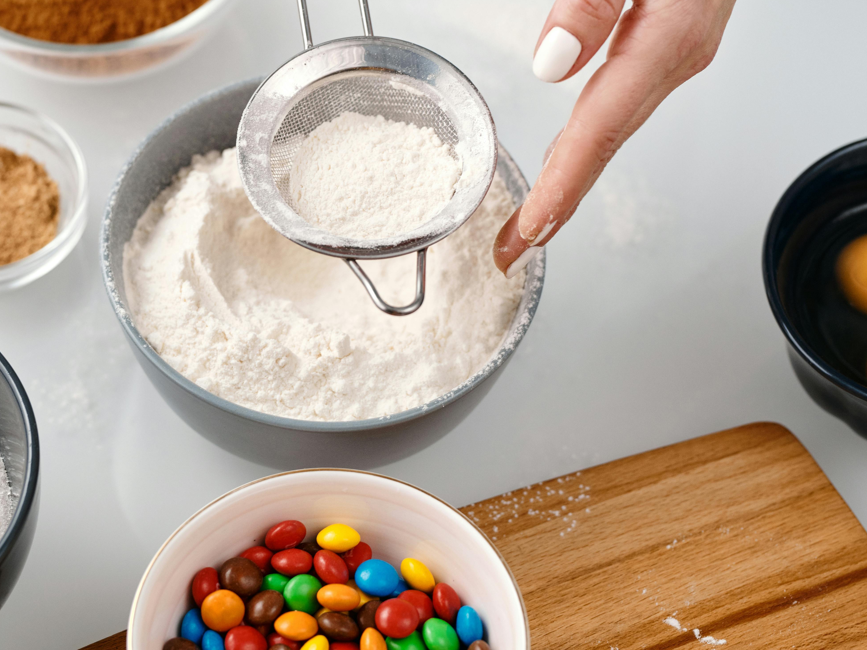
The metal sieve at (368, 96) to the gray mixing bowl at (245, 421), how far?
13.2 cm
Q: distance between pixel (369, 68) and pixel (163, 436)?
16.2 cm
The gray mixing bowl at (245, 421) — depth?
47.0 cm
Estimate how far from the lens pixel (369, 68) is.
51.3 cm
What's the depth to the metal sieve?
52.2 cm
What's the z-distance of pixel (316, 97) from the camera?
51.8 cm
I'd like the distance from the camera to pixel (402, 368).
49.1 cm
